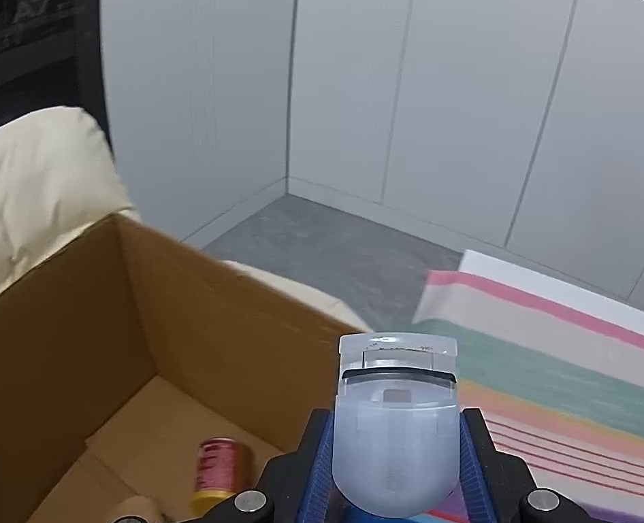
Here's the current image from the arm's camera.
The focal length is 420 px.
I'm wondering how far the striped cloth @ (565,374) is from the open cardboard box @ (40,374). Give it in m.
0.568
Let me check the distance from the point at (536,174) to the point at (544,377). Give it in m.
0.910
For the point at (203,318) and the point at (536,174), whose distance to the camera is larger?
point at (536,174)
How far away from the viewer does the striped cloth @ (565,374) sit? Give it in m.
0.430
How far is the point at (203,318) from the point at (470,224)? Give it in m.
1.189
